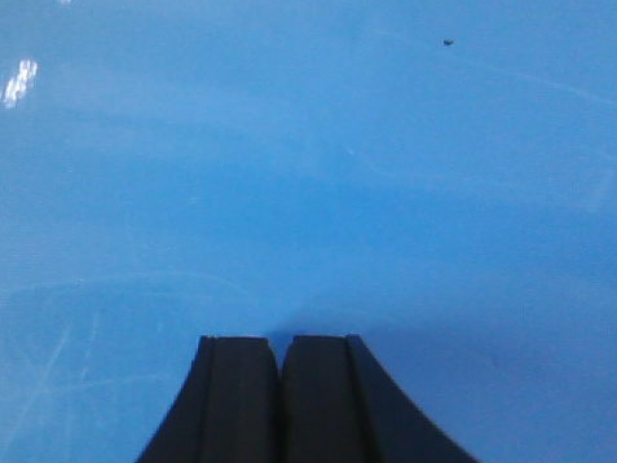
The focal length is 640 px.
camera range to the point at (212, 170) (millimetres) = 149
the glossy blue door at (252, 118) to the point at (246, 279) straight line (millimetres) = 39
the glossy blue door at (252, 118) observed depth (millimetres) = 153
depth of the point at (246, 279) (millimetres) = 146
